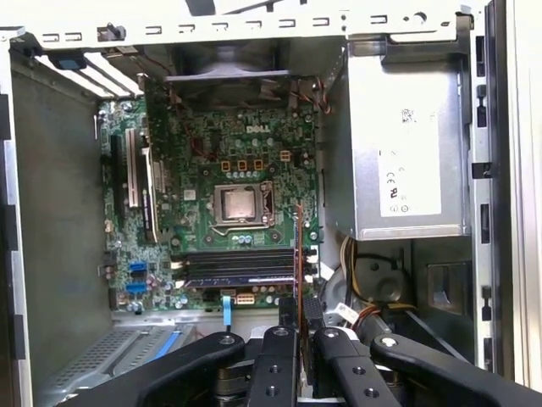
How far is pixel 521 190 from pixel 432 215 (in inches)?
2.19

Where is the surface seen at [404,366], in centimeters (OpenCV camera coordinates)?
(3.9, 4.7, 9.8)

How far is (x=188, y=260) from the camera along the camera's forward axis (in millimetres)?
377

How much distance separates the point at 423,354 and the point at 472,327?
6.70 inches

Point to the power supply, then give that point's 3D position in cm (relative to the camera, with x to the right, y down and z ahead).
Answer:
(411,161), at (9.8, -3.2, 23.4)

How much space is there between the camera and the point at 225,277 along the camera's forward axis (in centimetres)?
37.1

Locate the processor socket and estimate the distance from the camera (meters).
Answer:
(240, 203), 0.376 meters

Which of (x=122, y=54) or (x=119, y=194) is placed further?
(x=119, y=194)

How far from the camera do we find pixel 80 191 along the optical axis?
1.125 ft

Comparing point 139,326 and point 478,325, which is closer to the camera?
point 478,325

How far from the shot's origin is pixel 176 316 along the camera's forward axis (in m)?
0.398

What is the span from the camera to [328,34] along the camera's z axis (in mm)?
218

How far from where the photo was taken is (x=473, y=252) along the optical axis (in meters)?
0.228

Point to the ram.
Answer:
(297, 254)

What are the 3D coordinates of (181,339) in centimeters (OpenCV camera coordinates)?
(-9.5, 14.0, 35.3)

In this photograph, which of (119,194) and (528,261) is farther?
(119,194)

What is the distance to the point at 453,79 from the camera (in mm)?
231

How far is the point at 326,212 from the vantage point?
37.6 cm

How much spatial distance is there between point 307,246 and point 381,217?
15.2 cm

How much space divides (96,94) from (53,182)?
0.120 meters
